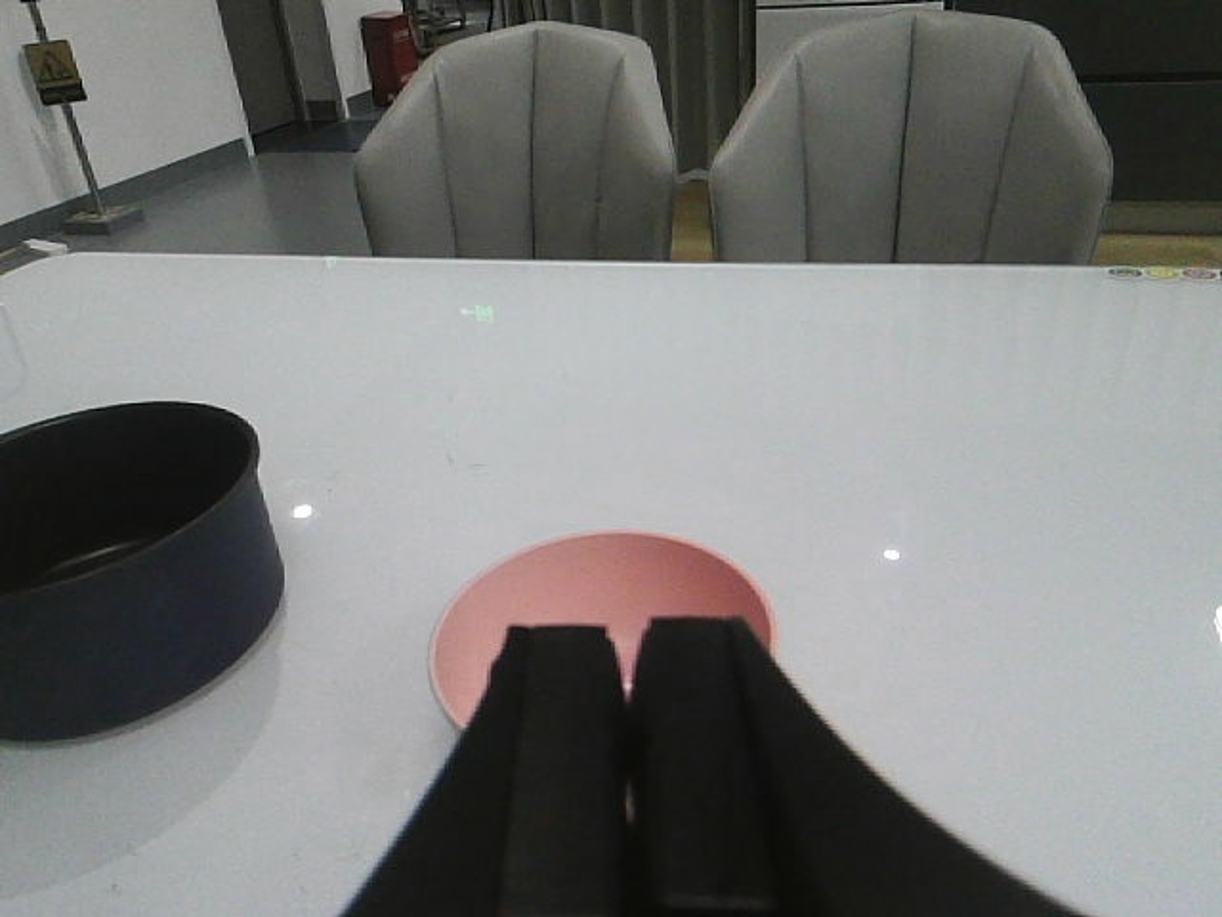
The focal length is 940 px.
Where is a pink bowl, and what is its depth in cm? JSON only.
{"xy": [617, 581], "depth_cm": 42.9}
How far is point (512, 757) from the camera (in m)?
0.089
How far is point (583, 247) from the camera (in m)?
1.375
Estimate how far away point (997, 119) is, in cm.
115.5
